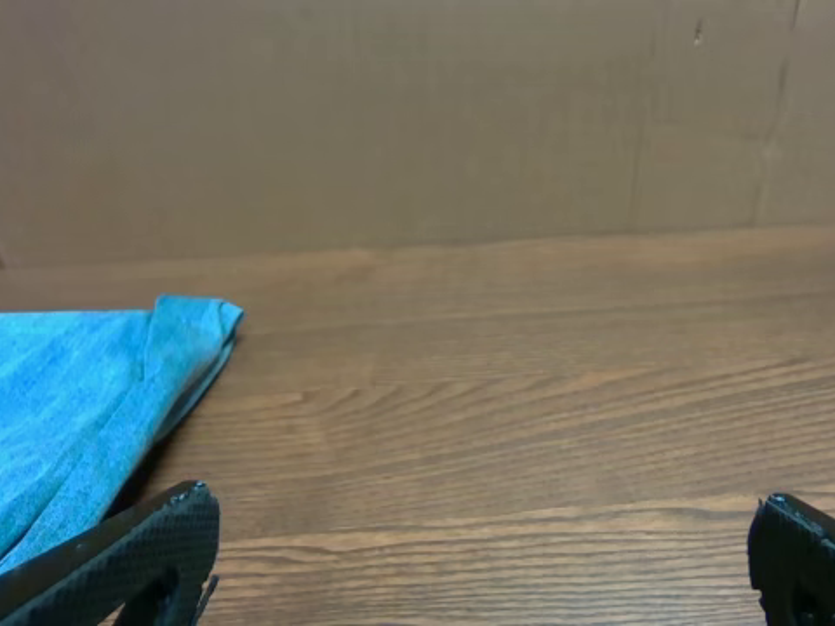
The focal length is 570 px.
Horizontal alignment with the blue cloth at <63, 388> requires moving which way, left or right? Left.
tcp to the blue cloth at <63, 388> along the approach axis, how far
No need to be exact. 0.23 m.
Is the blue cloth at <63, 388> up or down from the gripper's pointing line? Down.
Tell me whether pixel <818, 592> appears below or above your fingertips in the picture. Below.
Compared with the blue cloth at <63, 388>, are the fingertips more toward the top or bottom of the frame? Bottom.
